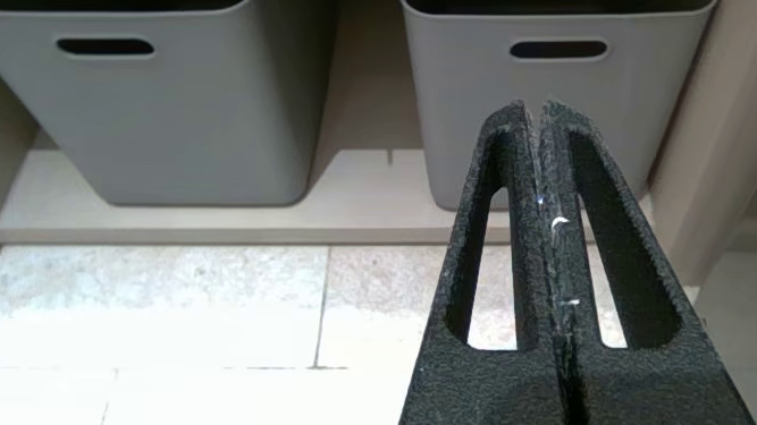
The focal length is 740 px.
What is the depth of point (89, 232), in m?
0.815
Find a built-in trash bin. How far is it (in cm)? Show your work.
Location: (535, 35)
Endpoints: (412, 65), (690, 60)
Span in pixels = sqrt((690 - 412)**2 + (65 - 60)**2) = 278 px
True span ~ 23.5 cm
Distance = focal length * true span / span in pixels = 740 * 23.5 / 278 = 62.6 cm
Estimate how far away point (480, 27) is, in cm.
58.7
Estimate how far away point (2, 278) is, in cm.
80.5
